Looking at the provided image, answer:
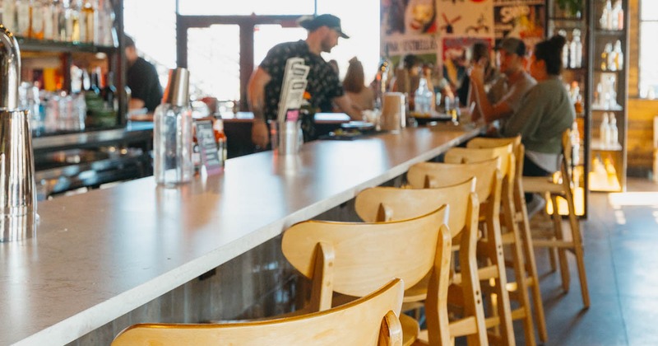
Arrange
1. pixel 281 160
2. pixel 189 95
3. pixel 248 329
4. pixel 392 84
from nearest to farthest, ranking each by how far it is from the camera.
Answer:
pixel 248 329 < pixel 189 95 < pixel 281 160 < pixel 392 84

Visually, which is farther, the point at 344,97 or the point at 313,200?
the point at 344,97

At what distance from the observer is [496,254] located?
3.33 metres

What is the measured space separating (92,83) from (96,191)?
3.44 m

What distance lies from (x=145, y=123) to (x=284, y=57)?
127cm

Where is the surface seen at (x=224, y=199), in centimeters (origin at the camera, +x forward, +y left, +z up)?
(213, 27, -7)

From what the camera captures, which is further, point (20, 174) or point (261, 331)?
point (20, 174)

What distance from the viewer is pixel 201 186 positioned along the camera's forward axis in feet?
7.83

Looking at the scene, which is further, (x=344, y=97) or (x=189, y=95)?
(x=344, y=97)

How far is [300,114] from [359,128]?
3.96 ft

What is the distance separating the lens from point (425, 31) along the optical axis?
8672 mm

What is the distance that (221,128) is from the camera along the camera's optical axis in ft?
9.47

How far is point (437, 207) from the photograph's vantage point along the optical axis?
2.35 meters

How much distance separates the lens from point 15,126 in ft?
5.12

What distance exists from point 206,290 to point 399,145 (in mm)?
1934

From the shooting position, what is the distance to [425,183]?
2895 mm

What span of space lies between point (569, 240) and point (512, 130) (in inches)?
49.2

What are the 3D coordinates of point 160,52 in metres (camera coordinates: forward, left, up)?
(9.89, 2.01, 1.44)

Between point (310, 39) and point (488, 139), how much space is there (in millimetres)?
1499

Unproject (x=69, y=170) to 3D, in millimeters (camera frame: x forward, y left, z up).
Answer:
(4617, 1446, 16)

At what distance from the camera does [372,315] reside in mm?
1288

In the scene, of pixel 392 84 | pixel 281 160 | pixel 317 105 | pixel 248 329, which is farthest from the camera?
pixel 392 84

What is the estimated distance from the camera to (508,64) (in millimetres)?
6105
